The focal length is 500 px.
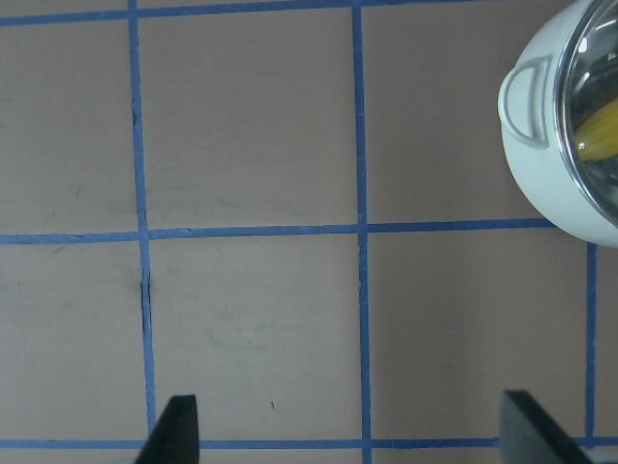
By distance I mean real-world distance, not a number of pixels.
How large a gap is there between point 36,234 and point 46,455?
0.253 metres

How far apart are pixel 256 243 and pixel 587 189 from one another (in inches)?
12.42

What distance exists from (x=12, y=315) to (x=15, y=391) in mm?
87

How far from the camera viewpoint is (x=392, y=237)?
52.8 centimetres

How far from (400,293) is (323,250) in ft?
0.306

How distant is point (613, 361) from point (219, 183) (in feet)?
1.508

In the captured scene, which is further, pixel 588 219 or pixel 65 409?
pixel 65 409

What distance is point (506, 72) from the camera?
51.0 cm

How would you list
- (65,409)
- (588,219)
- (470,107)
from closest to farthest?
(588,219)
(470,107)
(65,409)

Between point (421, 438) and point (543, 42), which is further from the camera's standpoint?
point (421, 438)

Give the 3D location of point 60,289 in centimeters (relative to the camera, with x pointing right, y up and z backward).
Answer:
(-27.6, -6.4, -55.0)

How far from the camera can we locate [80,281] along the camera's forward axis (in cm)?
54.8

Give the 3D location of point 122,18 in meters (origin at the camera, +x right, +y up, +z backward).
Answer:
(-0.199, 0.228, -0.526)

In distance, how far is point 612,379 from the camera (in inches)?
20.75

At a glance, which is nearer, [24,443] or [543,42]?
[543,42]

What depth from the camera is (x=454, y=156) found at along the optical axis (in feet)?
1.702

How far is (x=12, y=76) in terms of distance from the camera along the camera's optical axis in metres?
0.536

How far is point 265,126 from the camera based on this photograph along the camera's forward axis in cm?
52.6

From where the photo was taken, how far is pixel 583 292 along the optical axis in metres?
0.522

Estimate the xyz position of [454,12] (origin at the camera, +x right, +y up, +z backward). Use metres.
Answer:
(0.150, 0.227, -0.508)

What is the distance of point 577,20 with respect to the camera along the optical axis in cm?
37.7

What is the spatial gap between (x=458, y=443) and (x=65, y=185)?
0.512 metres

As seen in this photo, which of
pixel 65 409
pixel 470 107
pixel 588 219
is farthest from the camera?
pixel 65 409
